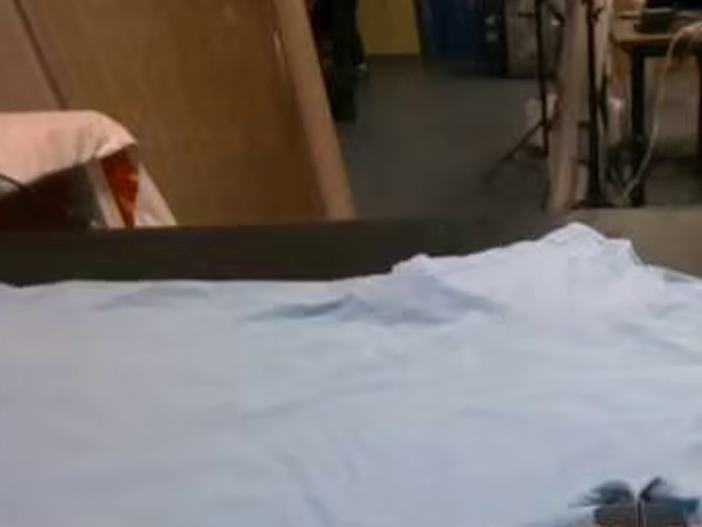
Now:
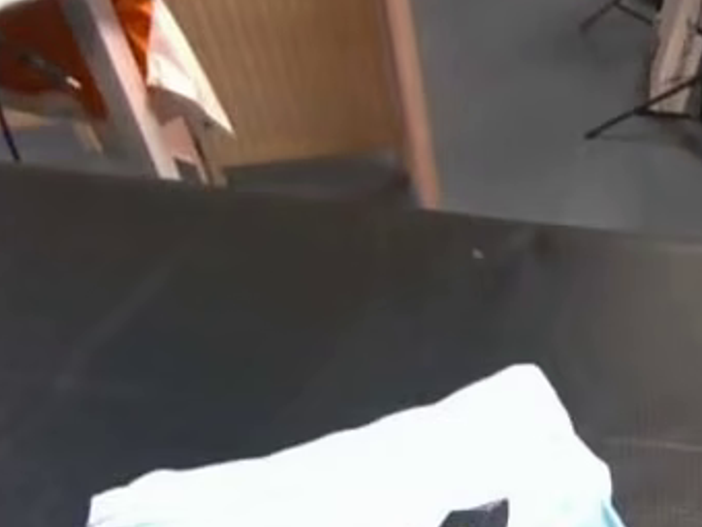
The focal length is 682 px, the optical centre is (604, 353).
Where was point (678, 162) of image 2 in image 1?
hidden
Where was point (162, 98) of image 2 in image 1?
hidden
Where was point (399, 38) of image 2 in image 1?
[333, 188]
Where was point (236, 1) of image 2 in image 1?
[184, 182]
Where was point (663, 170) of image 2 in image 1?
hidden
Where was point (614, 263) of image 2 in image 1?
[525, 220]
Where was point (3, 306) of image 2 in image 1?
[160, 278]
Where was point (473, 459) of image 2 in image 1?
[461, 282]
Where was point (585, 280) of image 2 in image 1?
[509, 228]
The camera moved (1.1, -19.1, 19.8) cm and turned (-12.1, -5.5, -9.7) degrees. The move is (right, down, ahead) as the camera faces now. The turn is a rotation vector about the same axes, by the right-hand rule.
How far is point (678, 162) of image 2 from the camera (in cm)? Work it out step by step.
Same point in image 1: hidden, so can't triangulate
Estimated depth ≈ 214.0 cm
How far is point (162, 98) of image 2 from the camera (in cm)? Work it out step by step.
Same point in image 1: hidden, so can't triangulate
Estimated depth ≈ 97.3 cm
